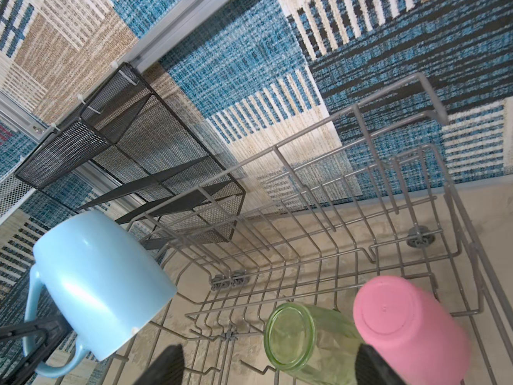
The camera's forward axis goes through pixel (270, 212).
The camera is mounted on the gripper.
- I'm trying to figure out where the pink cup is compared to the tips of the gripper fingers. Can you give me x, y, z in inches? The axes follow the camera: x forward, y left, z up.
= 4.2, -4.2, -1.1
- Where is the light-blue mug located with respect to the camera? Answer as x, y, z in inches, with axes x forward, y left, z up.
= 8.4, 5.1, -2.2
